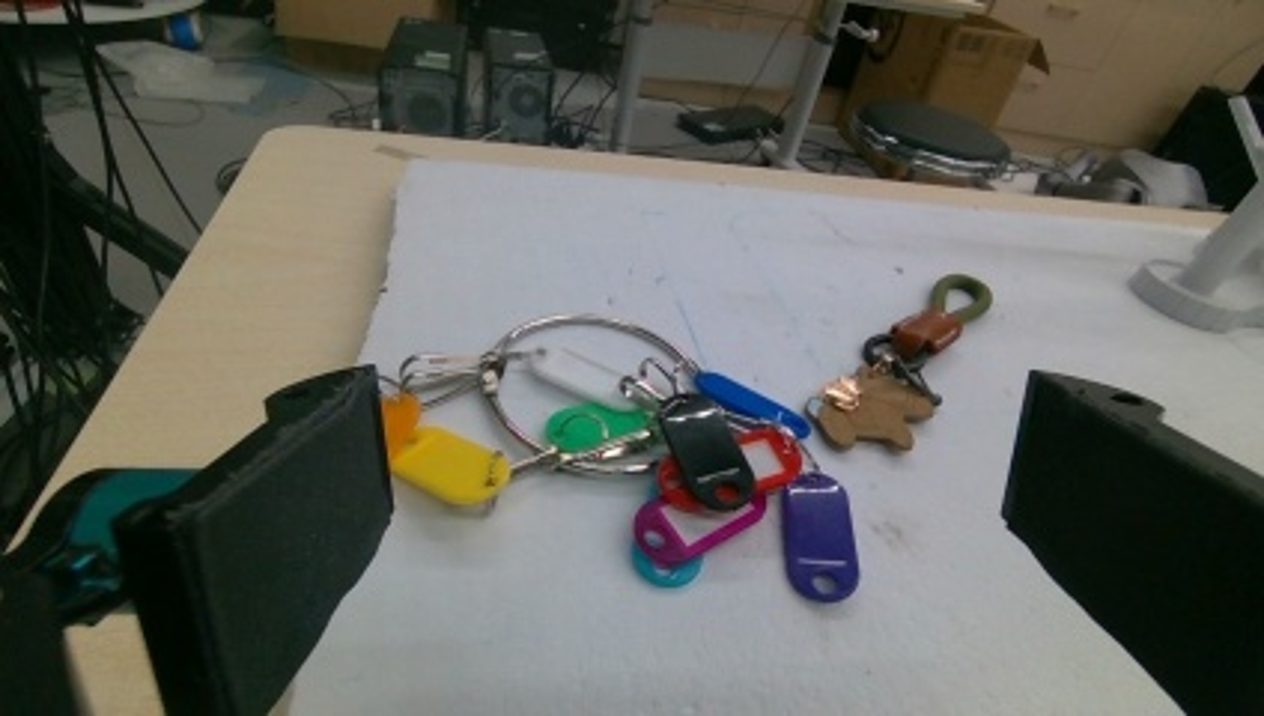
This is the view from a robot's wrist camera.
1. check: width of the blue tag at pixel (824, 565) < 0.9cm? (yes/no)
no
